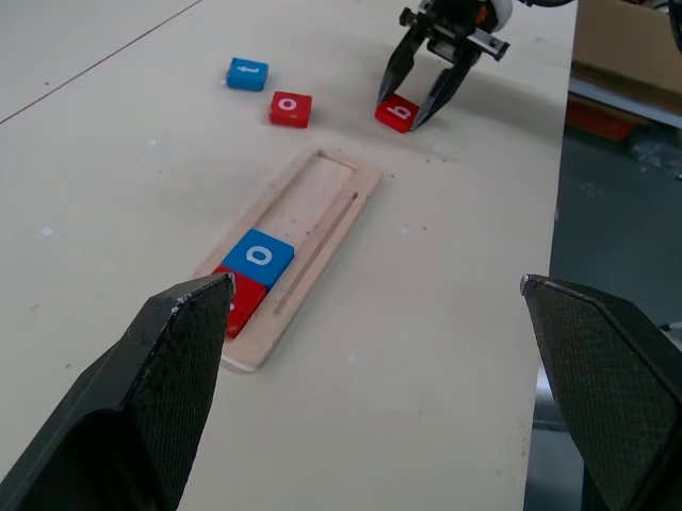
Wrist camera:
Q1. How far does the camera sit from the point at [288, 353] (mm)? Just the number.
A1. 207

Q2. How far does the camera sit from the point at [377, 110] (mm)? Just the number.
A2. 332

Q3. How far does the camera sit from the point at [216, 167] (mm)? Just the number.
A3. 279

Q4. How far does the camera sit from the point at [496, 48] (mm)? Just the number.
A4. 312

Q5. How far does the camera sit from the point at [444, 430] (mm)? Just the number.
A5. 194

Q6. How far does the camera sit from the point at [165, 231] (mm)? Just the number.
A6. 242

Q7. What is the Euclidean distance between the point at [377, 110] and the point at [165, 231] (mm)? Just the number.
A7. 189

